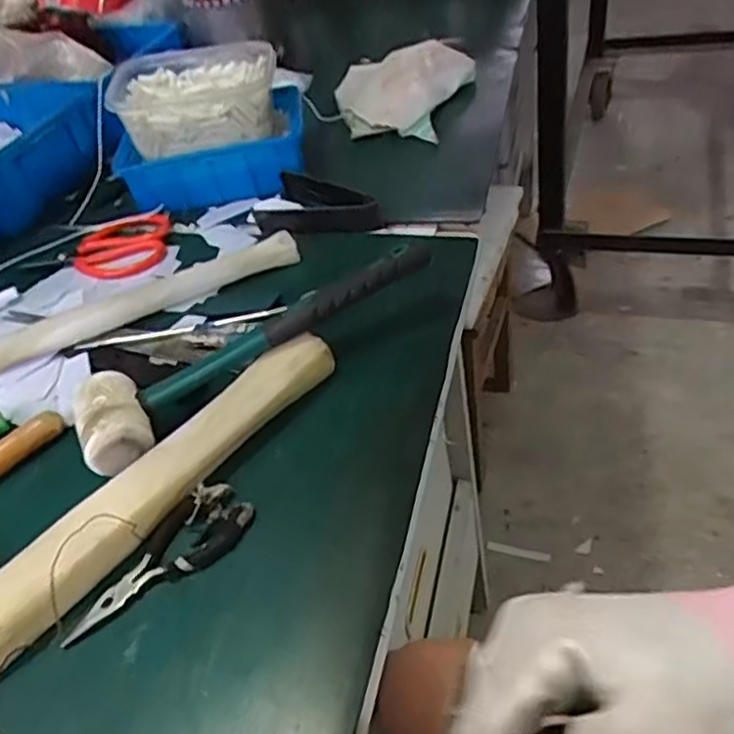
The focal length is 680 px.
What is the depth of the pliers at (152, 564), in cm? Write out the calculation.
Edge pixels: (65, 649), (229, 485)
Physical size across the line of sight ≈ 14.2 cm
Apparent size = √((229 − 65)² + (649 − 485)²) = 232 px
Distance = focal length × physical size / apparent size = 680 × 14.2 / 232 = 41.6 cm
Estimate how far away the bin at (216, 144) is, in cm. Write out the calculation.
Edge pixels: (106, 108), (303, 109)
Physical size across the line of sight ≈ 20.6 cm
Apparent size = √((303 − 106)² + (109 − 108)²) = 197 px
Distance = focal length × physical size / apparent size = 680 × 20.6 / 197 = 71.1 cm
